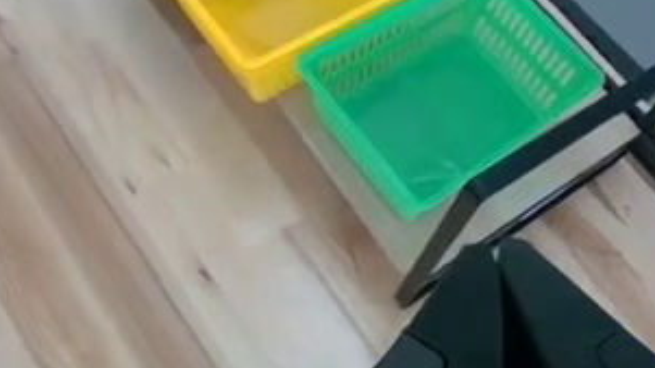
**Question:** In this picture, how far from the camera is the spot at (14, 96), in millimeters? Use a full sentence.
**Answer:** The spot at (14, 96) has a depth from the camera of 492 mm.

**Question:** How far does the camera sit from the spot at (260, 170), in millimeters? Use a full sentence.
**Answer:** The camera's distance to the spot at (260, 170) comes out to 482 mm.

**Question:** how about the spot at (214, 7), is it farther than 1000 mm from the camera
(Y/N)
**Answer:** N

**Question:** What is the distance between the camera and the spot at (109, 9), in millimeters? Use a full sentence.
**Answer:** The spot at (109, 9) is at a depth of 529 mm.

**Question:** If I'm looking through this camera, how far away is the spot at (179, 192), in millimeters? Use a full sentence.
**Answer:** The range from the camera to the spot at (179, 192) is 471 mm.

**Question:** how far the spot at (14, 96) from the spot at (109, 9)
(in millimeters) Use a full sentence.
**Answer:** A straight line from the spot at (14, 96) to the spot at (109, 9) would be 92 mm long.

